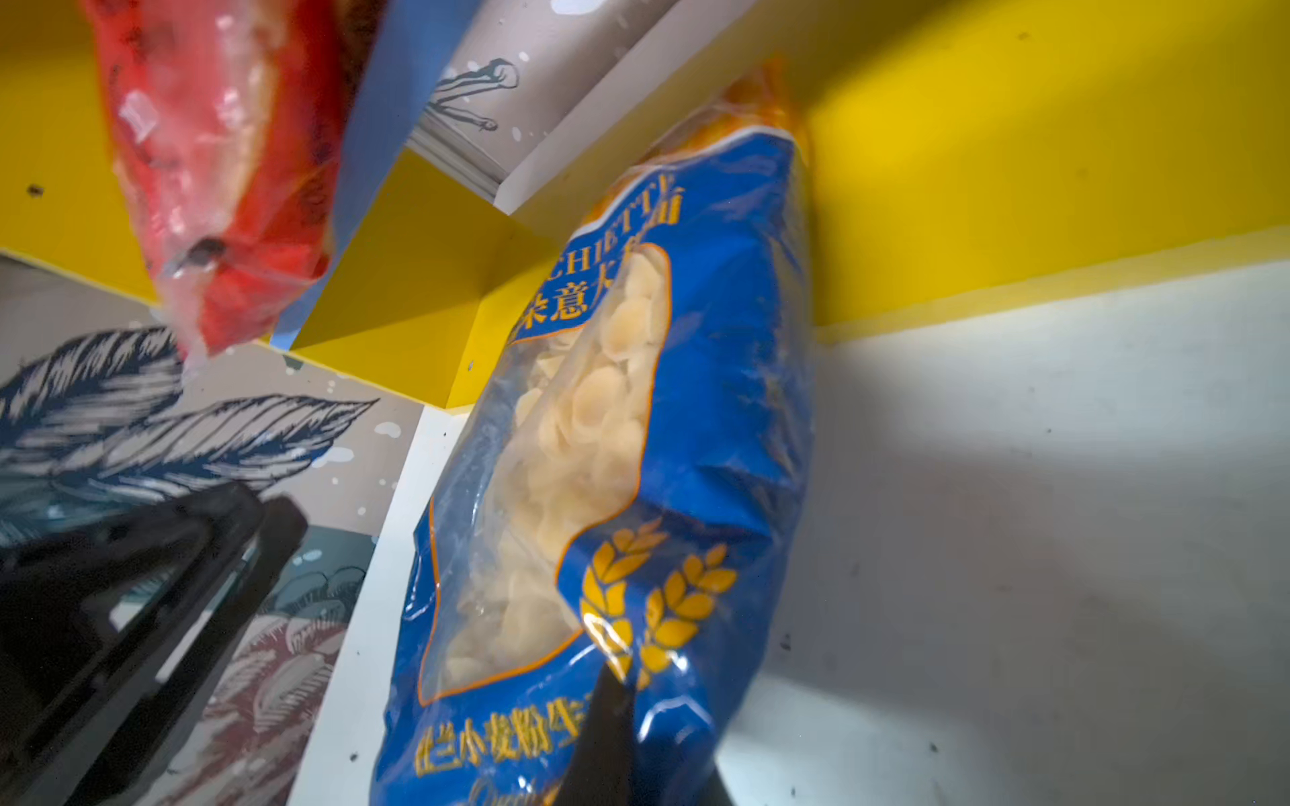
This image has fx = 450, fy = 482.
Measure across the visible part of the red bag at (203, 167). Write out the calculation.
True size ≈ 5.9 cm
Edges: (122, 184), (341, 141)
Size in pixels = √((341 - 122)² + (184 - 141)²) = 223 px
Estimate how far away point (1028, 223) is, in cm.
11.3
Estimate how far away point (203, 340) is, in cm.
16.1
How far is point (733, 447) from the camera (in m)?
0.09
